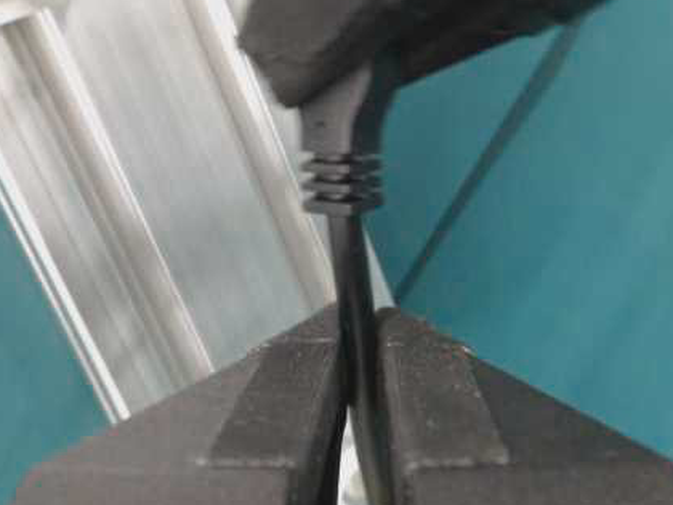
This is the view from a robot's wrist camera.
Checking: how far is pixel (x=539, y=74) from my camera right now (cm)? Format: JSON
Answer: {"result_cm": 25.9}
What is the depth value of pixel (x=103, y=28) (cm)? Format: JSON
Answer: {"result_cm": 18.4}
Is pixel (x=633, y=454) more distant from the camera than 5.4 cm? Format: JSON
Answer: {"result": true}
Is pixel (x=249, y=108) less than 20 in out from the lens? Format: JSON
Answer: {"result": true}
